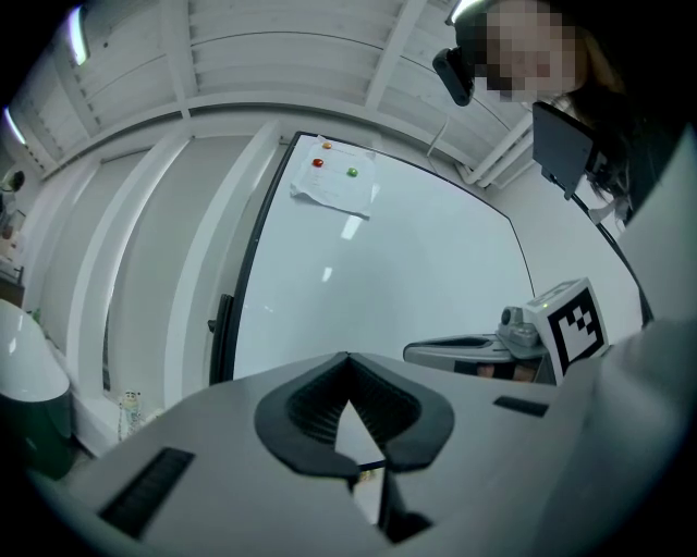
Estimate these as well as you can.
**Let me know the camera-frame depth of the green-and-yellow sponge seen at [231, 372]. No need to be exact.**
not in the image

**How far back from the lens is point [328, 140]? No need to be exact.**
approximately 46 cm

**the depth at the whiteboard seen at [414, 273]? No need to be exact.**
approximately 37 cm

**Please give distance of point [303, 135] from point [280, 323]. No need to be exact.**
approximately 59 cm

